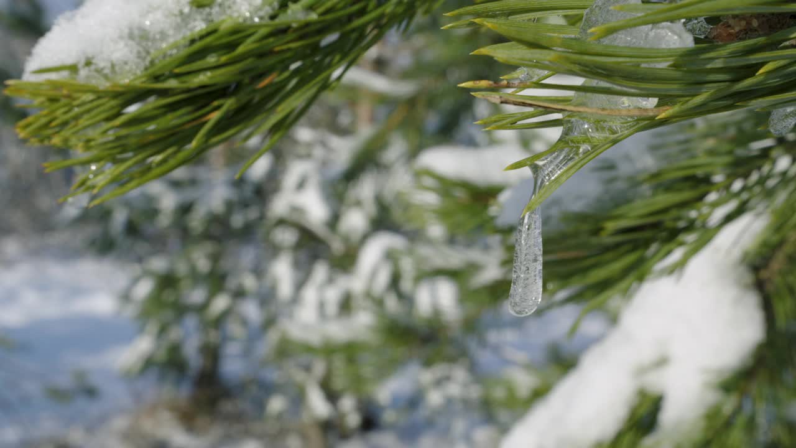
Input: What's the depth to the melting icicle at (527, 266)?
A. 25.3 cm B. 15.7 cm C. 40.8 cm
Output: B
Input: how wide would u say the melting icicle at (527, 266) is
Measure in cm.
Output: 0.7 cm
